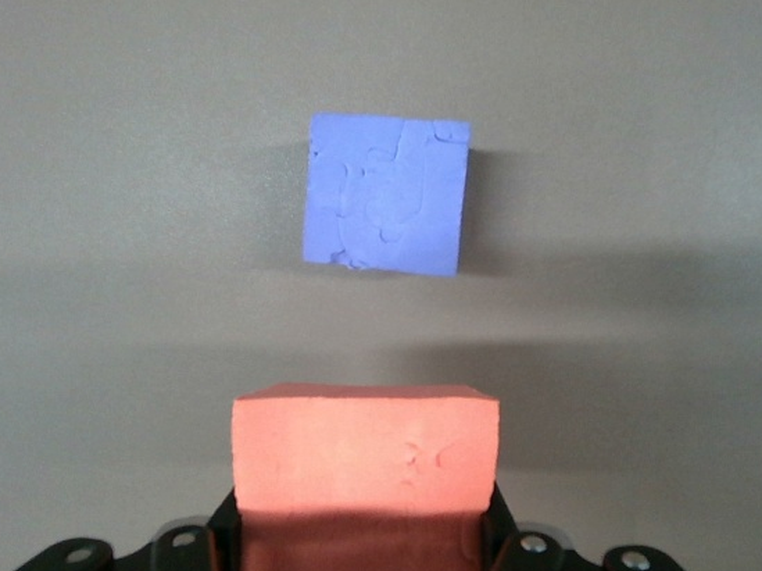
Looking at the purple-blue cube, how wide is it?
Answer:
6.0 centimeters
At what distance from the camera does the orange block appear?
Answer:
13.1 centimeters
what depth is the purple-blue cube at
Answer:
20.6 centimeters
Taking depth into account, what's the distance between the orange block seen at [364, 484] and the purple-blue cube seen at [386, 178]?
Answer:
11.9 centimeters
